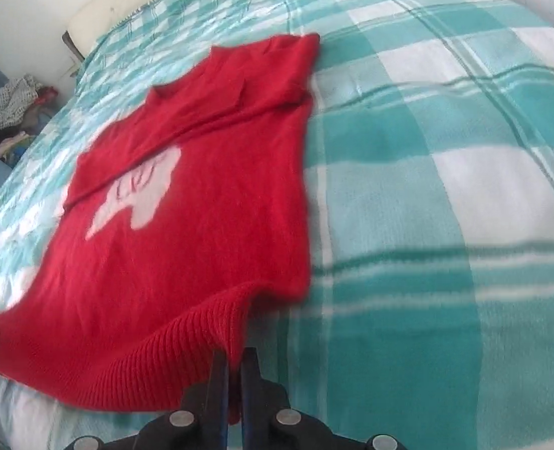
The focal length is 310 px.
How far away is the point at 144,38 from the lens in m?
1.219

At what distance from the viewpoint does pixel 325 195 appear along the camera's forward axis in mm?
183

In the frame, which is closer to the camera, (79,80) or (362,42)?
(362,42)

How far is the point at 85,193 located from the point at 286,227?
1.033 feet

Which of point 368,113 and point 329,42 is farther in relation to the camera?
point 329,42

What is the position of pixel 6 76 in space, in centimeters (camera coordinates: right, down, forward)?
(-213.8, -142.0, 161.8)

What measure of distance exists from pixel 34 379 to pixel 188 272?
163 millimetres

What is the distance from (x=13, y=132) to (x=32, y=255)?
6.996 ft

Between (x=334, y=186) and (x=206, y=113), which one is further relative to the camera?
(x=206, y=113)

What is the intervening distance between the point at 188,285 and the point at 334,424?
4.48 inches

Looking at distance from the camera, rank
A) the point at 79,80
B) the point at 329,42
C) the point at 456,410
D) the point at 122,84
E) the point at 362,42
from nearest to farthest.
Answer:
the point at 456,410, the point at 362,42, the point at 329,42, the point at 122,84, the point at 79,80

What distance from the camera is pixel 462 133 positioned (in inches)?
7.08

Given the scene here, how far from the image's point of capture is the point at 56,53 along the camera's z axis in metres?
1.587

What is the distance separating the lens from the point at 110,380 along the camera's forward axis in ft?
0.438

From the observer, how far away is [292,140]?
225mm

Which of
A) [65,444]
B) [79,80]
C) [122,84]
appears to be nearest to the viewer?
[65,444]

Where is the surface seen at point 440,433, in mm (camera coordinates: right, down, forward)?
(71, 79, 91)

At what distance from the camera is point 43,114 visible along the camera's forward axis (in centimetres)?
177.2

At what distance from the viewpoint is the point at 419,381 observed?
107mm

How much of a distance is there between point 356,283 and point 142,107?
0.474 m

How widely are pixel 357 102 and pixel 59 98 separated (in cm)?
259.7

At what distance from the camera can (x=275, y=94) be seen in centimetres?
27.8

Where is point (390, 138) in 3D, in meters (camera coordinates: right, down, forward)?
(0.080, -0.062, 0.200)
